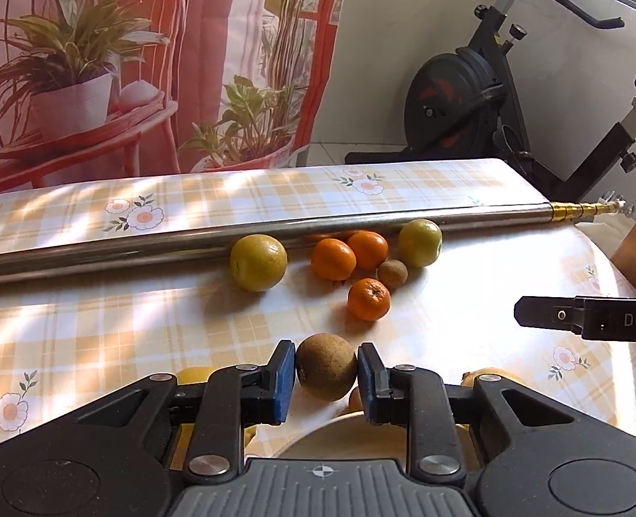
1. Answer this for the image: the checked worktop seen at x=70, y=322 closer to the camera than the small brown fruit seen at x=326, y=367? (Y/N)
N
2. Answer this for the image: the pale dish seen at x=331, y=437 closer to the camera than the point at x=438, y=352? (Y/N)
Y
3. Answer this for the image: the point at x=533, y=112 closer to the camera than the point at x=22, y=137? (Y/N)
N
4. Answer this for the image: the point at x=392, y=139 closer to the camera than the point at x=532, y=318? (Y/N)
N
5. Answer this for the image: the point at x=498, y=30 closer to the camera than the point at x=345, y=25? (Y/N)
Y
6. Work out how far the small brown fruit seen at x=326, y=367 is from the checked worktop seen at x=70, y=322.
The distance is about 24.0 cm.
